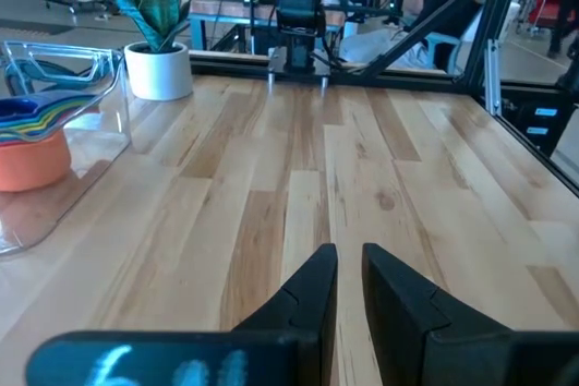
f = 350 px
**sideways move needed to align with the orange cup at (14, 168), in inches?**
Left by 12.0 inches.

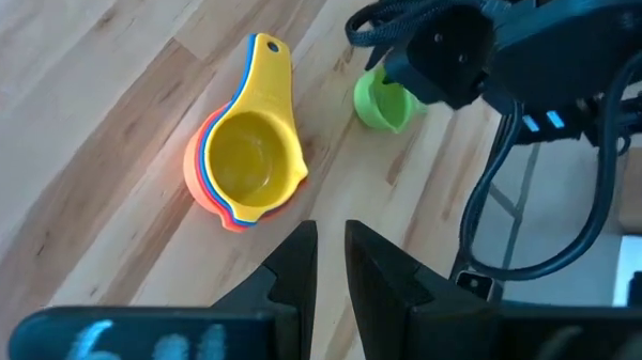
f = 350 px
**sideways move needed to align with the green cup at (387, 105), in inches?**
Right by 3.1 inches.

